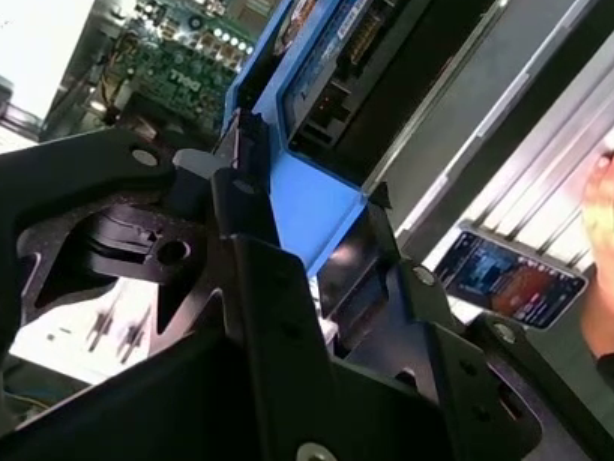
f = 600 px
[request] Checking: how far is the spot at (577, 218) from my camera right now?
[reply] 0.608 m
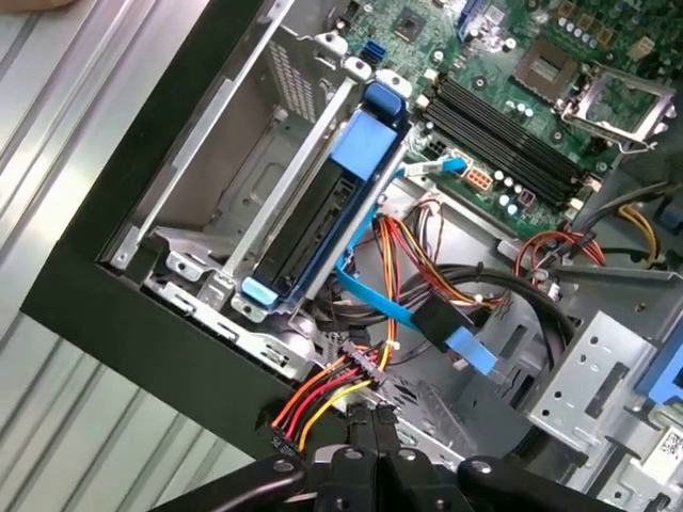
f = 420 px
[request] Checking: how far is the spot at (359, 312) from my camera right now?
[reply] 0.281 m
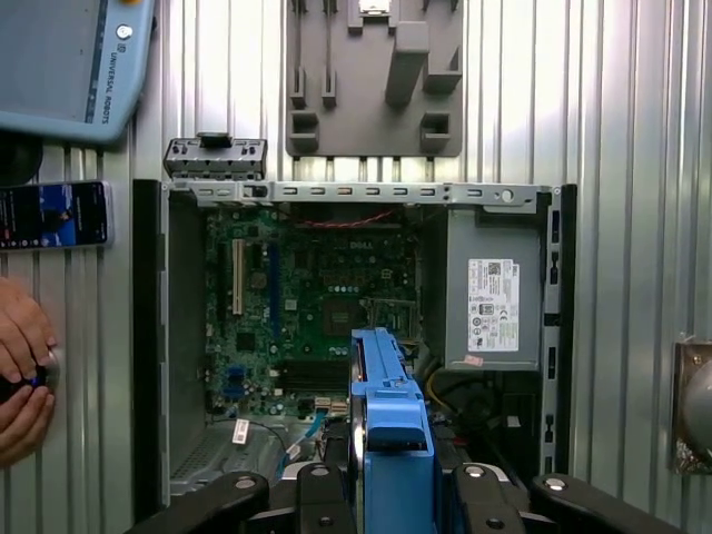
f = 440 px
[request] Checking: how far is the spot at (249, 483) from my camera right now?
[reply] 0.105 m
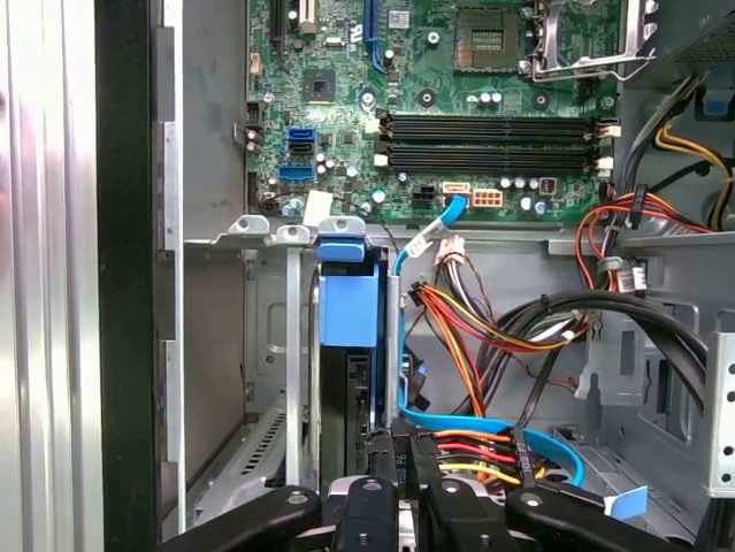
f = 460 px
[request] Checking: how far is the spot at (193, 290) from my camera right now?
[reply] 0.229 m
